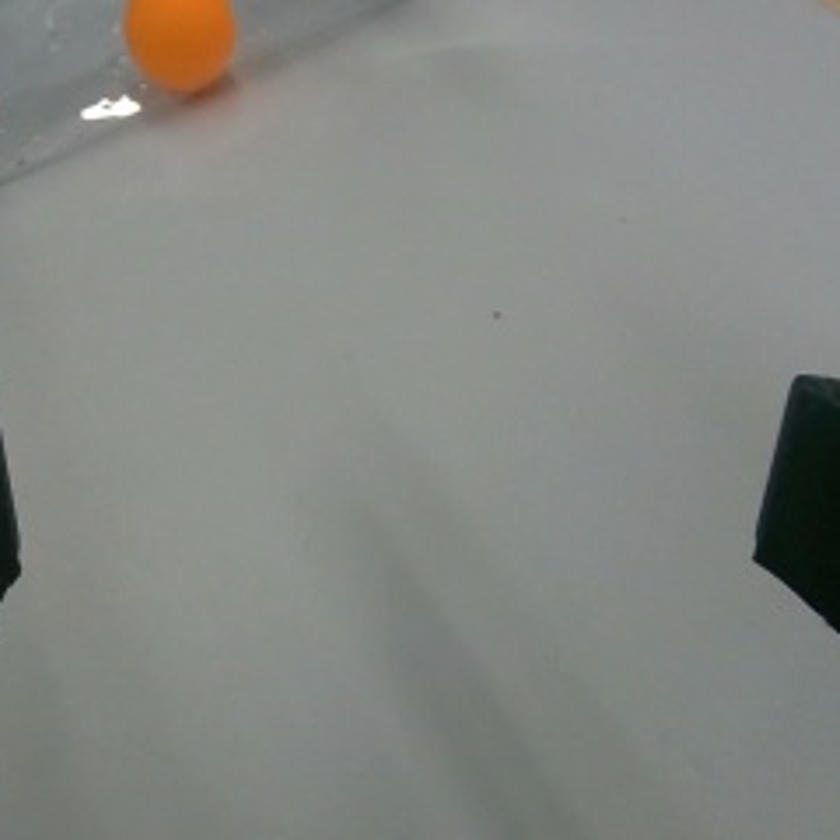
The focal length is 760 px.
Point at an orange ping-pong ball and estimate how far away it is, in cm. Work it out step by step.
Location: (187, 40)
Endpoints: (127, 47), (232, 47)
Size in pixels = 232 - 127 = 105 px
Real size ≈ 3.8 cm
Distance = focal length × real size / size in pixels = 760 × 3.8 / 105 = 27.5 cm
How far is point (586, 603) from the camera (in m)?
0.184
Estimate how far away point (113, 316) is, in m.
0.236
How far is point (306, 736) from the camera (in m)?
0.171
